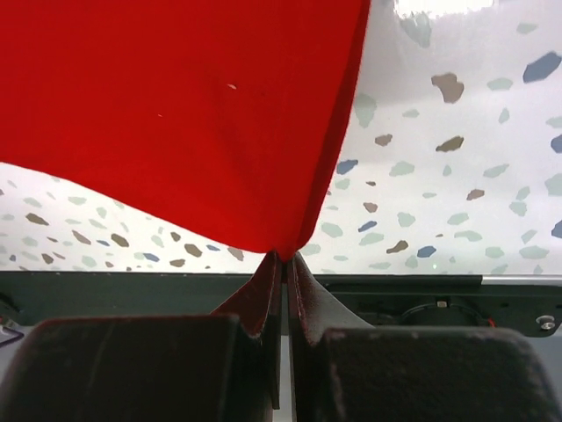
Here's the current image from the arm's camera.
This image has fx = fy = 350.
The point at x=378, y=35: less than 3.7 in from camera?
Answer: no
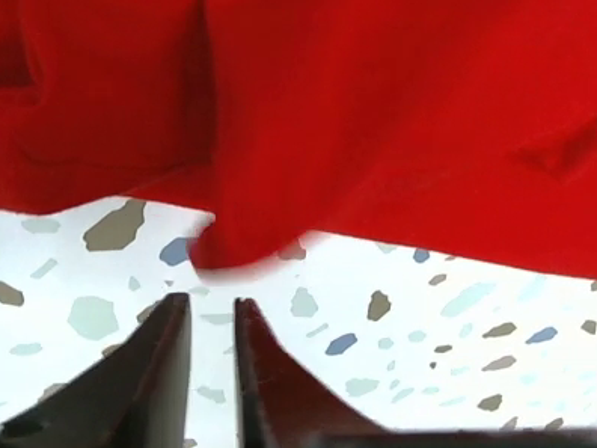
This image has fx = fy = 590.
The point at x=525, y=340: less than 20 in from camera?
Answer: yes
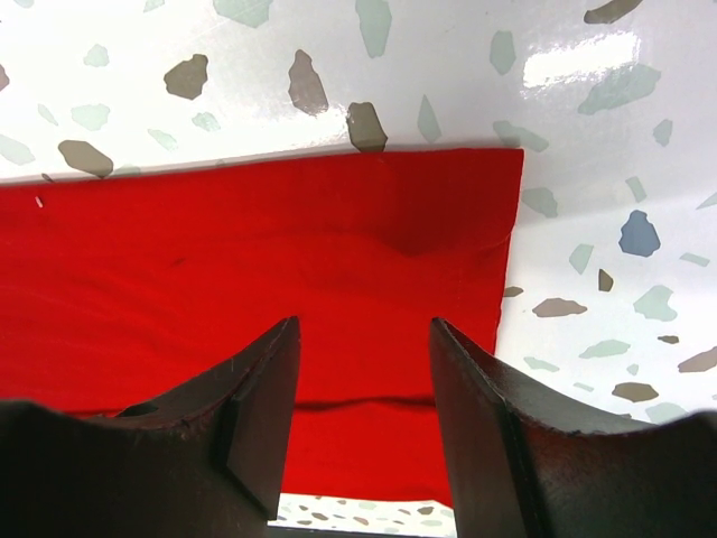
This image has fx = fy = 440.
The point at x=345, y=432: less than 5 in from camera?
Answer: no
